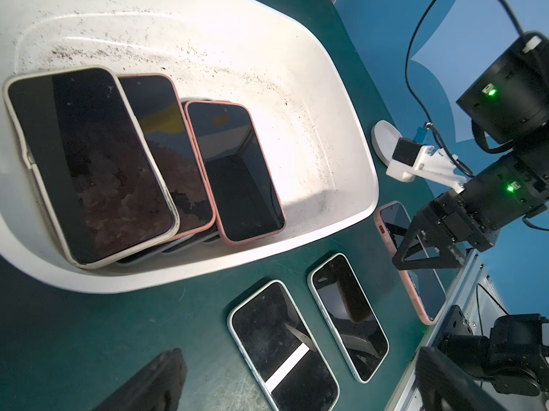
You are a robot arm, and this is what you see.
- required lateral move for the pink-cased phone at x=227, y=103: left
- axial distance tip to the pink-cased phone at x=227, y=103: 0.233 m
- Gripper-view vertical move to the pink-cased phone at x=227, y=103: up
